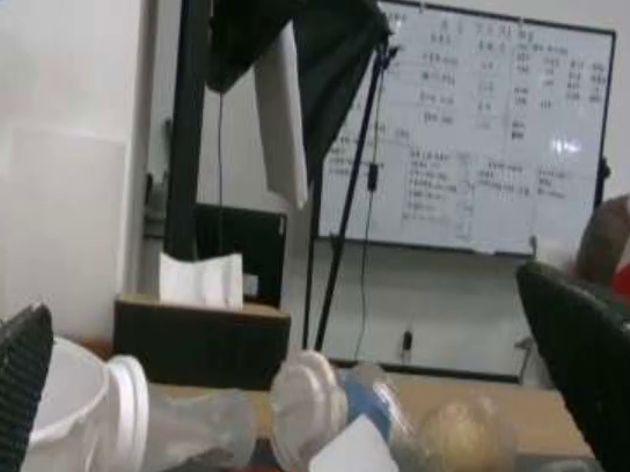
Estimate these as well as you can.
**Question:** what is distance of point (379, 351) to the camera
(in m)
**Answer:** It's 3.083 m away.

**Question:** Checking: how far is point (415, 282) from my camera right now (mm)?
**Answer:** Its depth is about 3110 mm.

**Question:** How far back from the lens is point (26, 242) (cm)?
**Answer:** I'd say 69.2 cm.

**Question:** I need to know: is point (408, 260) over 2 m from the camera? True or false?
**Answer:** true

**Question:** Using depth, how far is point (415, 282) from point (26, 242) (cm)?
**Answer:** Around 258.6 cm, point to point.

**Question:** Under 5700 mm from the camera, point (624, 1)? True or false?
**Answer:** true

